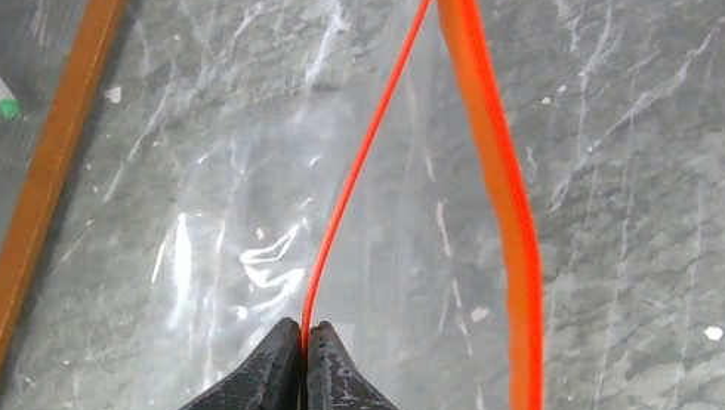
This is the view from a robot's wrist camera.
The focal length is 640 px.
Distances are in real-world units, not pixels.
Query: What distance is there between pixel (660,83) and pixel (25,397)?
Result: approximately 39.7 centimetres
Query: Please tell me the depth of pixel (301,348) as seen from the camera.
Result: approximately 12.4 centimetres
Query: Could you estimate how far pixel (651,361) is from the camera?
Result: approximately 31.5 centimetres
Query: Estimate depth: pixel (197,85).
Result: approximately 39.2 centimetres
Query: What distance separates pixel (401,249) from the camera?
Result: approximately 34.8 centimetres
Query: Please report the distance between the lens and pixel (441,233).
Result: approximately 34.7 centimetres
